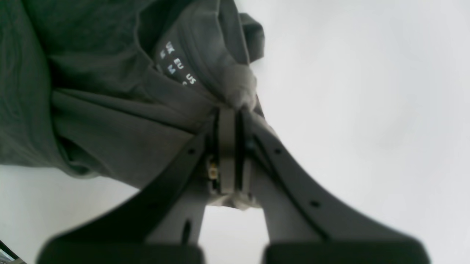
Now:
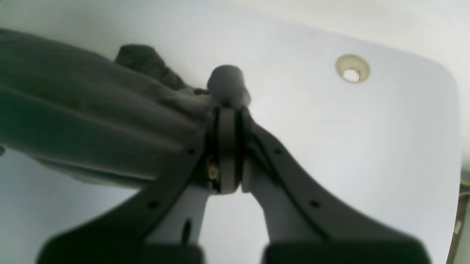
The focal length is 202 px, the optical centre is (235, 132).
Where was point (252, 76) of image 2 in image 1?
out of view
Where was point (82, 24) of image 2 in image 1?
out of view
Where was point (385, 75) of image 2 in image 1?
out of view
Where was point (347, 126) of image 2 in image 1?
out of view
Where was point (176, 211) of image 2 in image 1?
on the gripper
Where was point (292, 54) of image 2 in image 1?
out of view
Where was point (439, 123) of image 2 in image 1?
out of view
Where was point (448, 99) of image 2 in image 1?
out of view
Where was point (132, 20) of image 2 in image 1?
out of view
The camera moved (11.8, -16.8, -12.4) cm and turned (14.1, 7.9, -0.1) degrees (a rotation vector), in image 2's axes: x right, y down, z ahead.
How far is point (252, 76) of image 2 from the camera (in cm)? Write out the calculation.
In image 1: out of view, so can't triangulate
Depth ≈ 38.0 cm
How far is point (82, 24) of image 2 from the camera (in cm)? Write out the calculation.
In image 1: out of view, so can't triangulate
Depth ≈ 40.2 cm
